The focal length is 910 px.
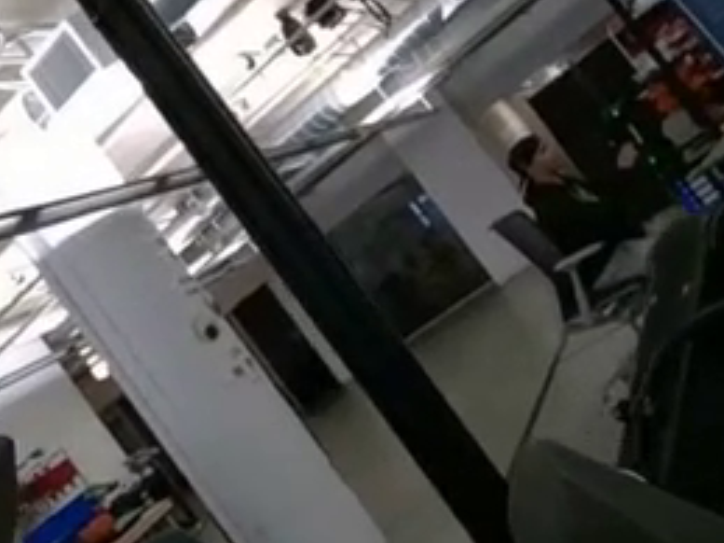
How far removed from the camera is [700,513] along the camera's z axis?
91 millimetres

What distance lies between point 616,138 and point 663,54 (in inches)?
17.39

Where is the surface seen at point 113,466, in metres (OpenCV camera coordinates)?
(-1.476, 1.156, 5.195)

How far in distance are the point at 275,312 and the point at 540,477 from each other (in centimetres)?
529.8

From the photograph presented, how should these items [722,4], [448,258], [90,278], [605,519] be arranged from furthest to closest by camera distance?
[448,258], [90,278], [722,4], [605,519]

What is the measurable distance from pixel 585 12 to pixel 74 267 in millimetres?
3082

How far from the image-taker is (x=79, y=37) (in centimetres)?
388.1

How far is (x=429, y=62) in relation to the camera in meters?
5.273

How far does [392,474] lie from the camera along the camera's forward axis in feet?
17.762

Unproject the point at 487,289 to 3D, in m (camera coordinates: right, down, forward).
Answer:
(0.651, 0.105, 5.170)

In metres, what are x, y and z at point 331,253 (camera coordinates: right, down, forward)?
(-0.025, -0.013, 0.671)

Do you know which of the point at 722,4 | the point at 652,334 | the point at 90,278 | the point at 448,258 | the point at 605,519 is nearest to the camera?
the point at 605,519

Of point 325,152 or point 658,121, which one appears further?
point 325,152

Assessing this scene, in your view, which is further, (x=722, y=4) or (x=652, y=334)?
(x=722, y=4)

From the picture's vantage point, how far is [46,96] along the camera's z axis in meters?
3.928

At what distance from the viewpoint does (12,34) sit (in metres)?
3.801

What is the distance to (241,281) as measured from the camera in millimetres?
5337

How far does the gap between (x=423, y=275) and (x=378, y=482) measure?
124.7 centimetres

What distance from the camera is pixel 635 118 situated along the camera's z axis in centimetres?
479.8

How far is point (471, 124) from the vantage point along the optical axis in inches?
206.70

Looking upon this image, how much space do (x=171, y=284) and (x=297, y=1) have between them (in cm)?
184.4

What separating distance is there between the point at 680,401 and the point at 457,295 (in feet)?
15.460

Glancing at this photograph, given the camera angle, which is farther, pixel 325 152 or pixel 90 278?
pixel 325 152
